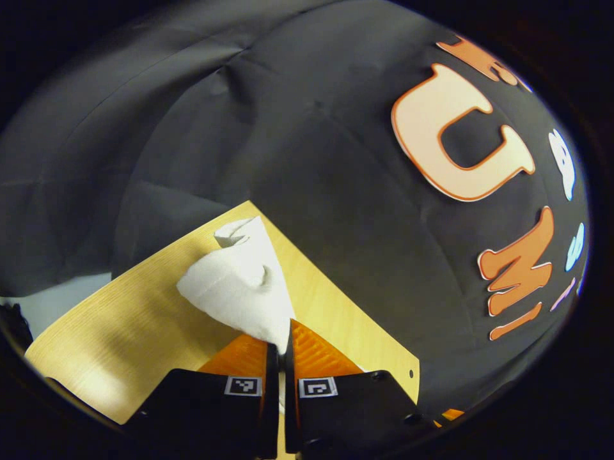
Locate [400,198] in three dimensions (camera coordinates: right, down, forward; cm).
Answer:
(22.9, -8.7, 45.9)

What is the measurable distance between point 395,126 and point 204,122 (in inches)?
16.80

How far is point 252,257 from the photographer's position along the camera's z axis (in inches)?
6.75

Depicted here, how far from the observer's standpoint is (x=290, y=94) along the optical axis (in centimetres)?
37.3

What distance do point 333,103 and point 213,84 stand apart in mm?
274

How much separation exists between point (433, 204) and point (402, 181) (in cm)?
10.6

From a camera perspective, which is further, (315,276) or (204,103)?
(315,276)

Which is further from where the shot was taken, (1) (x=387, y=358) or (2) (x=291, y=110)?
(1) (x=387, y=358)

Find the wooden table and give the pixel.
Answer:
[128, 319]

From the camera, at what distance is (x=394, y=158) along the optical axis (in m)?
0.419

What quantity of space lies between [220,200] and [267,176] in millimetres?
152

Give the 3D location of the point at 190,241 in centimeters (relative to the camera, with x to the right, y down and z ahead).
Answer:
(-22.1, 2.5, 34.6)

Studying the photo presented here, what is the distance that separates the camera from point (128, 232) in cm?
42.9

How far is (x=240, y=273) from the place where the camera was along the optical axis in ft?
0.494

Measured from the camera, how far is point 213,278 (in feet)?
0.442

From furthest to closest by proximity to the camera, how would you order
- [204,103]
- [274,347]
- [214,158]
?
[214,158], [204,103], [274,347]

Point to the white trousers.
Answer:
[237,287]

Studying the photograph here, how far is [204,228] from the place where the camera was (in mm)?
397

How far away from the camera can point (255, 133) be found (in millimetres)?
425
